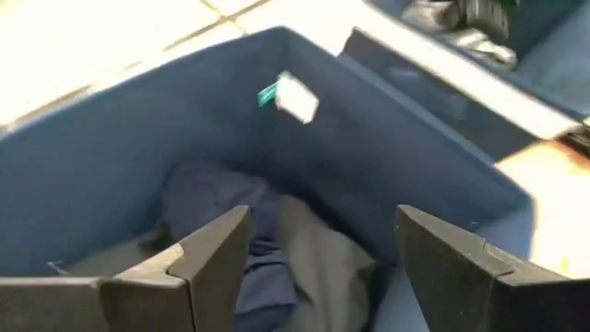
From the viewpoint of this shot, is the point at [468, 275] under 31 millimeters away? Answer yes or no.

no

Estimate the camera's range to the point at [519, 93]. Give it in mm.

~288 millimeters

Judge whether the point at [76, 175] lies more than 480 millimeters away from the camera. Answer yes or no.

no

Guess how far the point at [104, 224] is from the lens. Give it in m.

~0.275 meters

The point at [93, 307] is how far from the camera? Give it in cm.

~3.7 centimeters

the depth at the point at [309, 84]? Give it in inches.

~11.6 inches

